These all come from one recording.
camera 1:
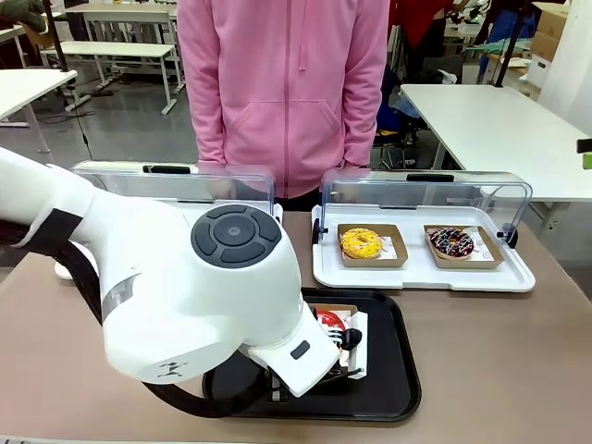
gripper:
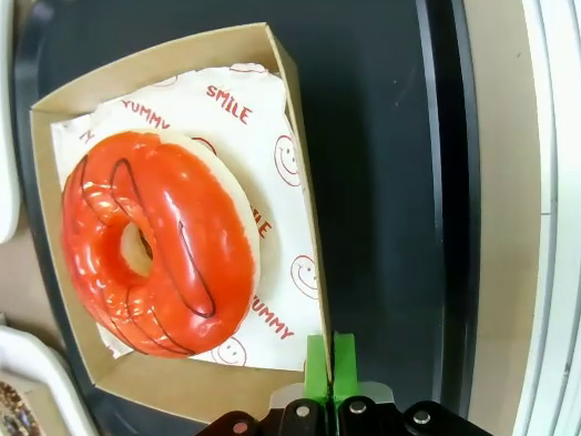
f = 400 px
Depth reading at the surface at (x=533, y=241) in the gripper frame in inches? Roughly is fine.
6in
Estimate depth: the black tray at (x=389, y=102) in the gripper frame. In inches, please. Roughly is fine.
6in
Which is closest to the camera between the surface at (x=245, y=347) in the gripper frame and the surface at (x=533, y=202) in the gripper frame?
the surface at (x=533, y=202) in the gripper frame
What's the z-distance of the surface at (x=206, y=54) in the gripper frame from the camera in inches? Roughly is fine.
6in
